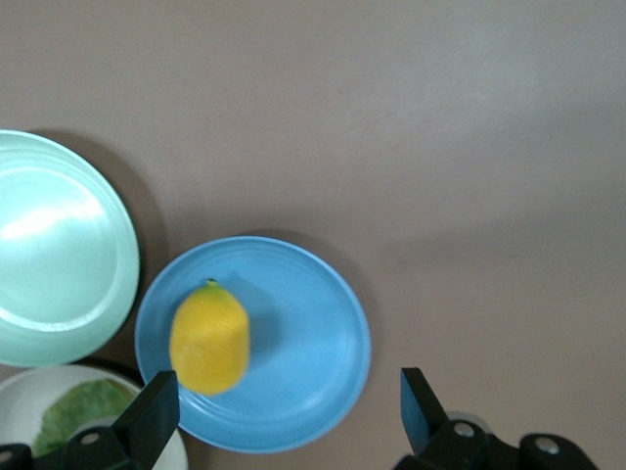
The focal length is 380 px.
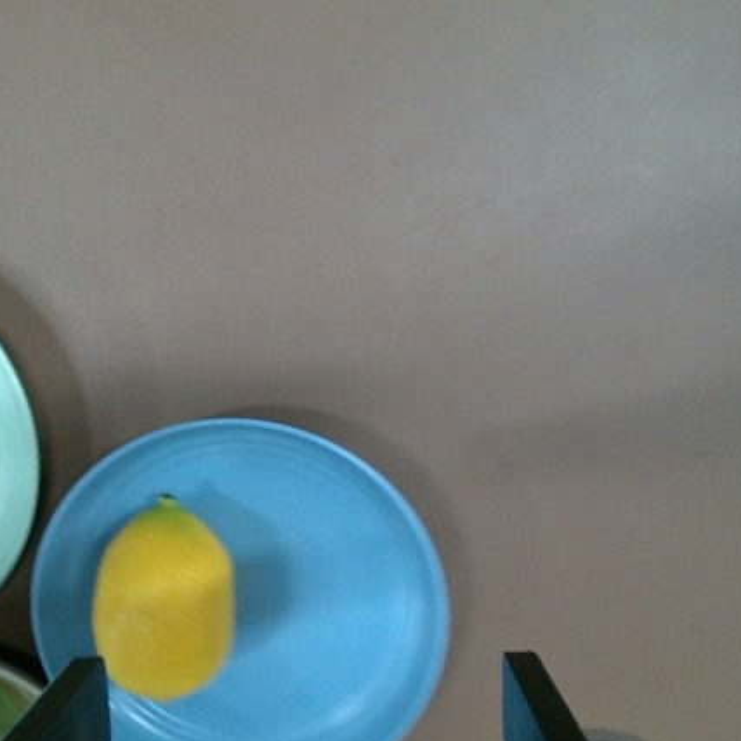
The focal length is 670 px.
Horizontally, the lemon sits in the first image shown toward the left.
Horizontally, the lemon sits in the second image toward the left.
